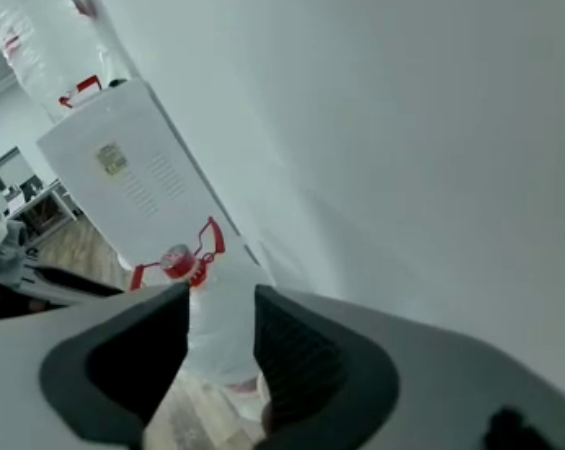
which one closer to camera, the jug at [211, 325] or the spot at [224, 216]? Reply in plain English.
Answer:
The jug at [211, 325] is nearer.
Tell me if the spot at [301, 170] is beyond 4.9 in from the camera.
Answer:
yes
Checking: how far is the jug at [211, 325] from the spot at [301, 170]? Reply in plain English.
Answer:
I get 12.7 in.
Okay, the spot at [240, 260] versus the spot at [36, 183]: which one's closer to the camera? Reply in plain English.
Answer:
Looks like the spot at [240, 260].
